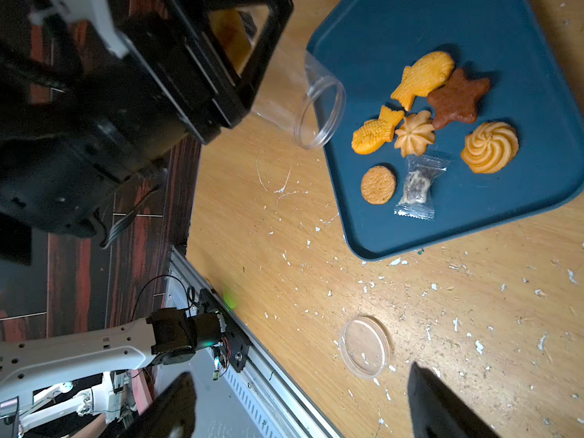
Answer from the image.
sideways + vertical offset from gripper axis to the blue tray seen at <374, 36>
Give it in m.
The gripper should go 0.087 m to the right and 0.144 m up.
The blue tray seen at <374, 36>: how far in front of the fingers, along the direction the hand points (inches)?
That'd be 12.6 in.
